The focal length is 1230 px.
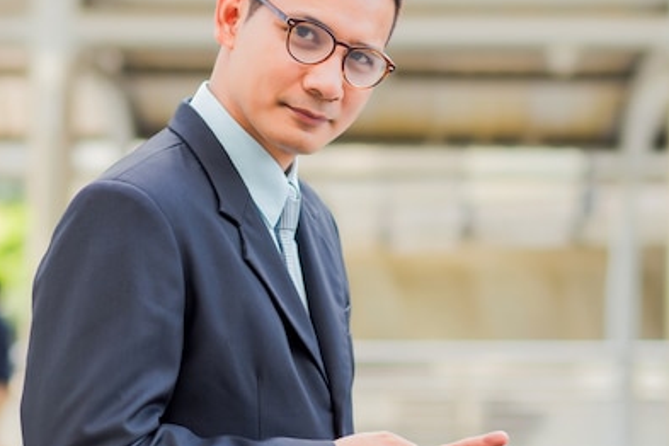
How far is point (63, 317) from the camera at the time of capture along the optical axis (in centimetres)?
102

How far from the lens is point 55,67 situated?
673cm

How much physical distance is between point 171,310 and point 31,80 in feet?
19.7

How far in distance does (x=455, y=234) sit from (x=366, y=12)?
10.4m

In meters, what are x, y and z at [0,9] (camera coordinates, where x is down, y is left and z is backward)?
(-1.23, 1.92, -7.16)

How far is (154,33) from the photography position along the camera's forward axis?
22.1 ft

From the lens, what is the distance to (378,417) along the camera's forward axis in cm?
885

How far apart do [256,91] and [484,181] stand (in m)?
8.92

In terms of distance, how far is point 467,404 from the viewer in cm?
896

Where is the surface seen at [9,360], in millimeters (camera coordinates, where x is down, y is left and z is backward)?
(803, 1904, -7271)

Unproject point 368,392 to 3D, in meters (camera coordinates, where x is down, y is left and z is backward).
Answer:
(1.22, -0.25, -8.87)

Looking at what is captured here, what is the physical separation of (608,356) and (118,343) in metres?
8.29

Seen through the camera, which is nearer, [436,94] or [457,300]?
[436,94]

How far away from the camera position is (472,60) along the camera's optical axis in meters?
7.80

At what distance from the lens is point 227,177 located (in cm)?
117

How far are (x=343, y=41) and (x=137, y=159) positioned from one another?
22 cm

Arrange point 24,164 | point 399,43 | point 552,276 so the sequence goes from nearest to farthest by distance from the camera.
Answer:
point 399,43 → point 24,164 → point 552,276

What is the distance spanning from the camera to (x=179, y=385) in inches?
42.7

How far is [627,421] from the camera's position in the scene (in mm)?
8834

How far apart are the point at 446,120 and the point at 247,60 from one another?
7196 millimetres

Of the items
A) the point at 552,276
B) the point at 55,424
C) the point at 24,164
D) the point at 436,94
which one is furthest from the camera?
the point at 552,276

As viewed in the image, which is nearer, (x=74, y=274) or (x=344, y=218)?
(x=74, y=274)

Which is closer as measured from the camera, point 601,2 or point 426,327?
point 601,2
